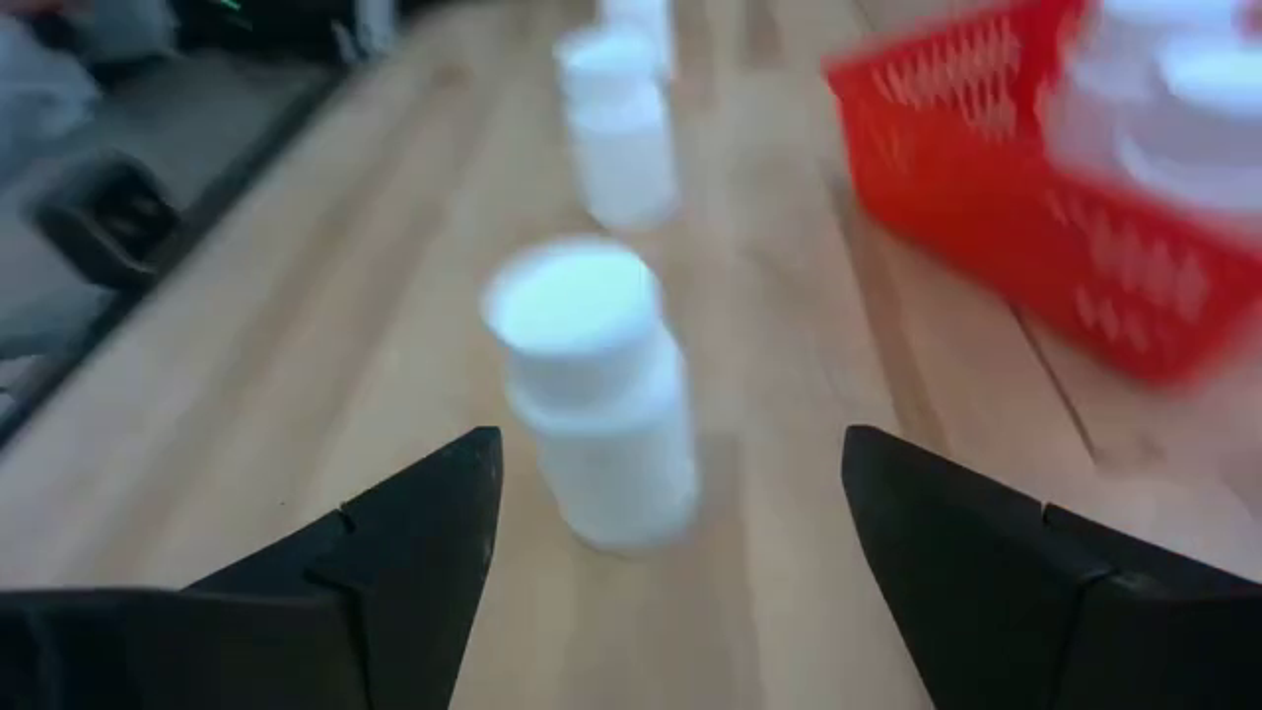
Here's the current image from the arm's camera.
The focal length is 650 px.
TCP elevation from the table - 6.1 cm
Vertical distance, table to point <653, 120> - 4.4 cm
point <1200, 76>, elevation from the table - 7.3 cm
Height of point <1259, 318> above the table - 3.8 cm
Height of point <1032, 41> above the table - 4.1 cm
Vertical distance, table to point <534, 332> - 6.9 cm
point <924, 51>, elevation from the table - 5.2 cm
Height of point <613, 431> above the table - 4.8 cm
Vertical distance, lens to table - 15.0 cm
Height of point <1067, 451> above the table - 0.0 cm
